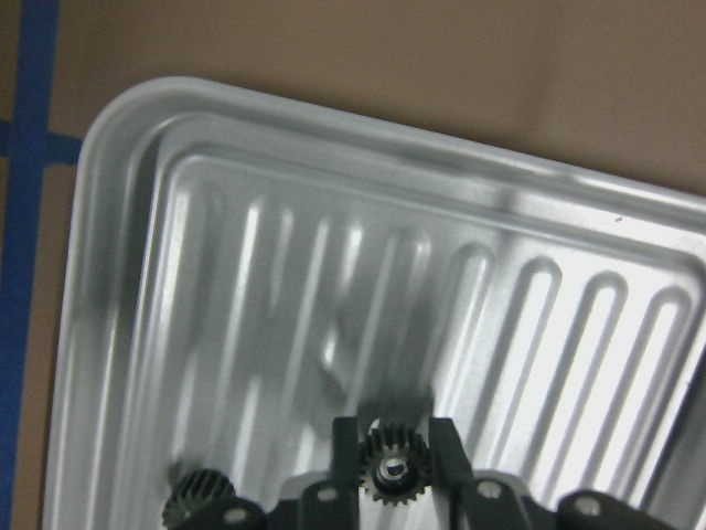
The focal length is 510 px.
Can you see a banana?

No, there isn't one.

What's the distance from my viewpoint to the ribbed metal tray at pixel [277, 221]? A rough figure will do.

approx. 15 centimeters

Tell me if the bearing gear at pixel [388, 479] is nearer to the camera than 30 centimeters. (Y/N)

Y

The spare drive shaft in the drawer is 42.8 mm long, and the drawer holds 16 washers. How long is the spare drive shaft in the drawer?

42.8 mm

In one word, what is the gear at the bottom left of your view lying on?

Tray

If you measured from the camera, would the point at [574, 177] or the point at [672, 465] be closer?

the point at [574, 177]

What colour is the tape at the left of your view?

Blue

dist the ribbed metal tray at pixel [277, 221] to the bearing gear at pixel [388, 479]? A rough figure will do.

approx. 8 centimeters

